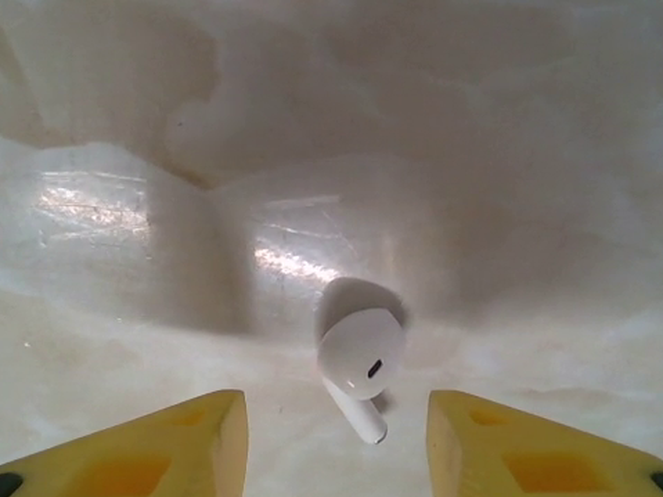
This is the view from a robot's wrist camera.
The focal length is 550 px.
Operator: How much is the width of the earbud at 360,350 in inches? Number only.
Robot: 0.5
